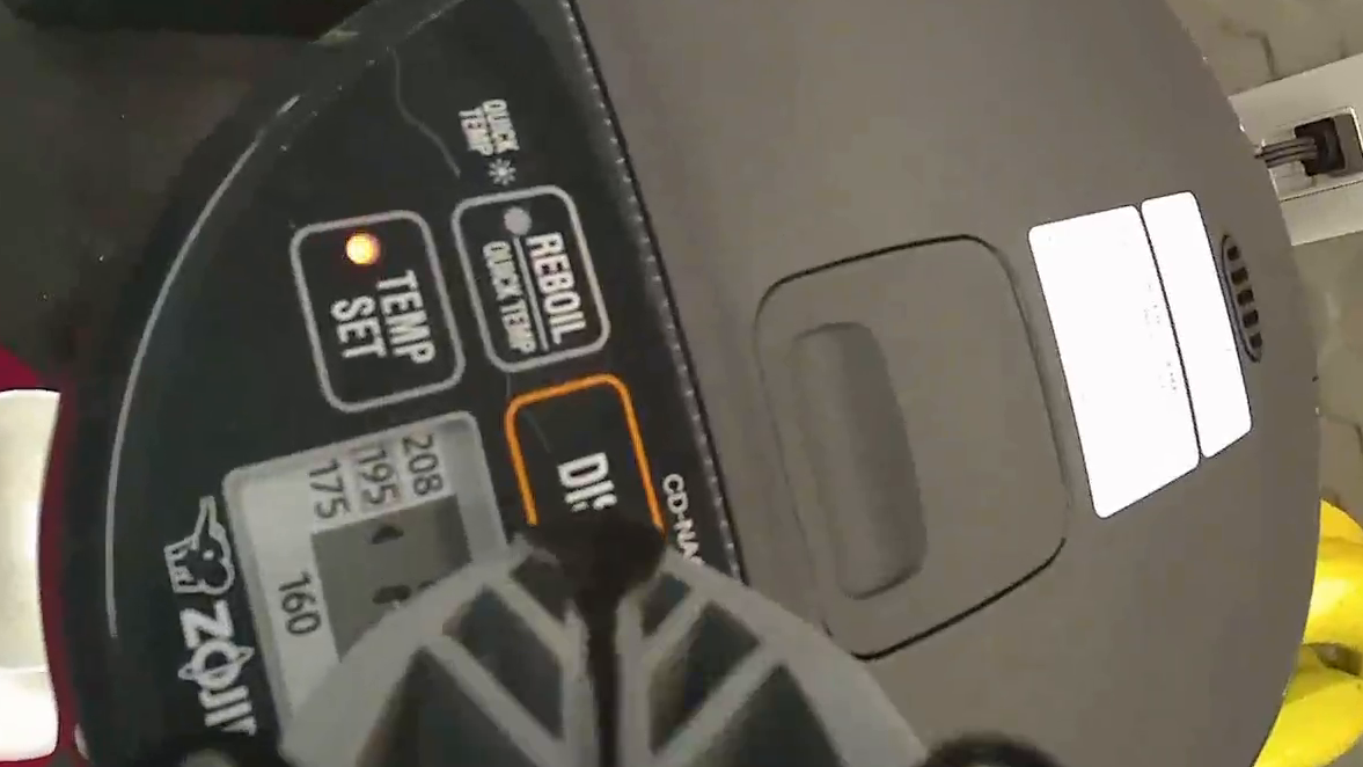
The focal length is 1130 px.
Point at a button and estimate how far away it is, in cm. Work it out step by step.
Pixel: (577, 480)
Edge pixels: (518, 474), (643, 449)
Apparent size = √((643 - 518)² + (474 - 449)²) = 127 px
Real size ≈ 1.7 cm
Depth = focal length × real size / apparent size = 1130 × 1.7 / 127 = 15.1 cm
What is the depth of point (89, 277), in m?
0.427
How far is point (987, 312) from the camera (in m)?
0.186
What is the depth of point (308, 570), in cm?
12.6
